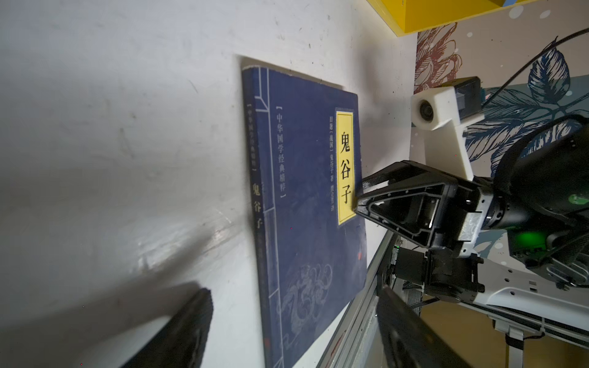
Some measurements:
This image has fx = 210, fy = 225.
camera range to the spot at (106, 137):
6.3 centimetres.
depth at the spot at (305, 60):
14.4 centimetres.
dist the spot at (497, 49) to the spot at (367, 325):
67.7 centimetres.
